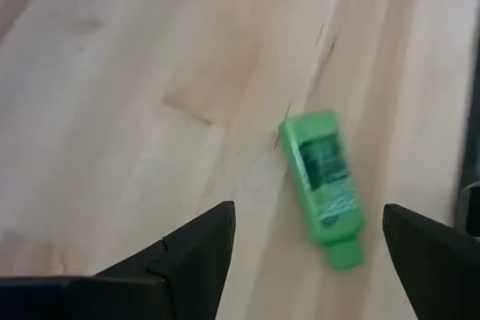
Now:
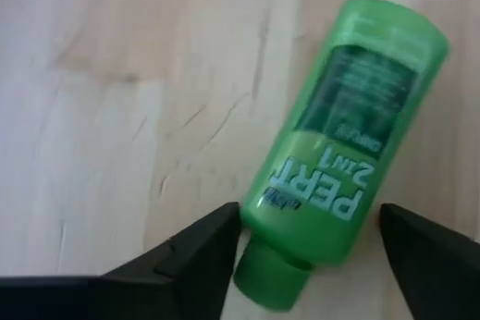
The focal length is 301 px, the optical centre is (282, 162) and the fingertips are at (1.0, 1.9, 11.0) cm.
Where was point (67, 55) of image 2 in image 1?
[174, 99]
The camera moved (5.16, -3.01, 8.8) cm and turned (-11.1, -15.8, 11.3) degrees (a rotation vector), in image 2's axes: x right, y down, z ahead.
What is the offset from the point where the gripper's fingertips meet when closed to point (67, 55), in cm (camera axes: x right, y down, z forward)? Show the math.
In image 1: (174, 99)
Lens distortion: small
With the camera's turn undone = (174, 99) rotated by (11.1, 15.8, -11.3) degrees = (242, 56)
Parallax in x = 242 − 67 = 175 px
Pixels from centre = 242 − 282 = -40 px
Depth = (focal length × move right − pixels from centre × move ahead) ÷ parallax = (301 × 5.16 − (-40) × 8.8) ÷ 175 = (1553.16 − (-352)) ÷ 175 = 1905.16 ÷ 175 = 10.9 cm
Right of the camera ≈ -7.9 cm
Down from the camera ≈ -4.0 cm
Offset = (right, down, depth) − fingertips = (-7.9, -4.0, 10.9) − (1.0, 1.9, 11.0) = (-8.9, -5.9, -0.1) cm
Would closing now pinch that exact spot? no
